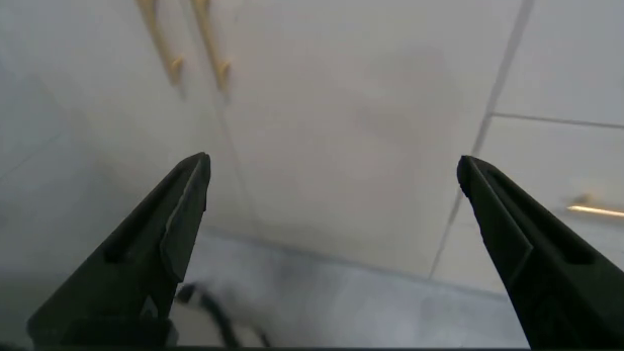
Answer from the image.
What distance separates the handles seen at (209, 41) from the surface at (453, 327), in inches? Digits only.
26.9
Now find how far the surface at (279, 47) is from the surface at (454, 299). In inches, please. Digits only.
24.5
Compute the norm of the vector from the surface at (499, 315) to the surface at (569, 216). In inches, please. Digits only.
13.6
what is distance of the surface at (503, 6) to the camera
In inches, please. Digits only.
10.3
